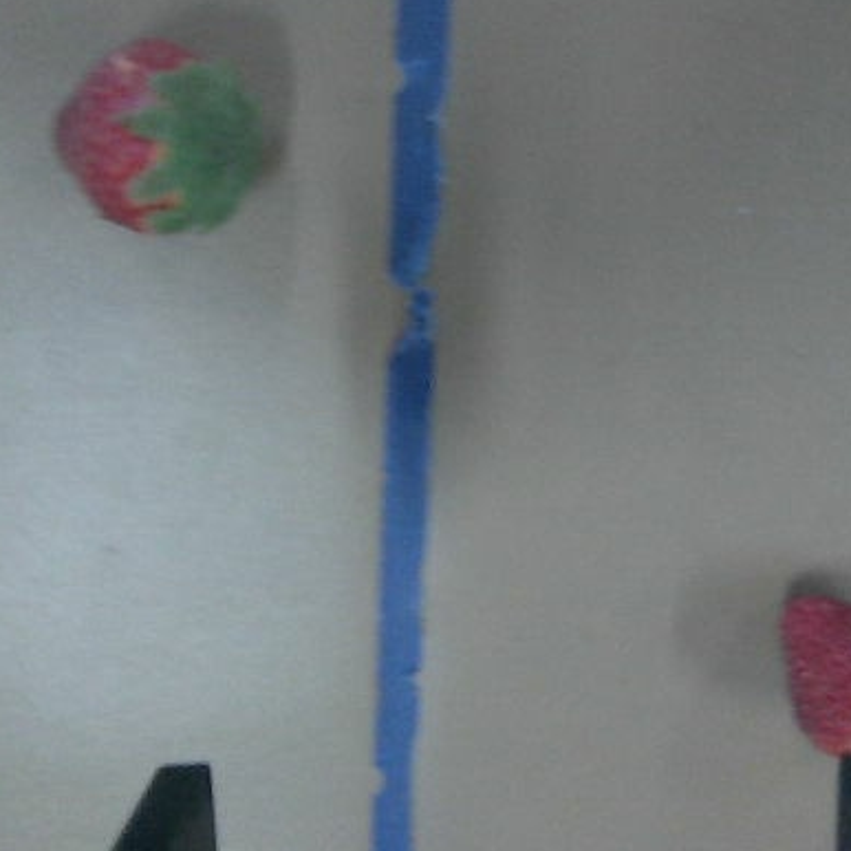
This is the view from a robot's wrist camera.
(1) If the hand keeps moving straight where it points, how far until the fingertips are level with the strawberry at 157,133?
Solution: around 0.012m
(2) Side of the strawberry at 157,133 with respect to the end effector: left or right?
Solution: left
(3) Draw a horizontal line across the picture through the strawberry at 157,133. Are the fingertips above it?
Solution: no
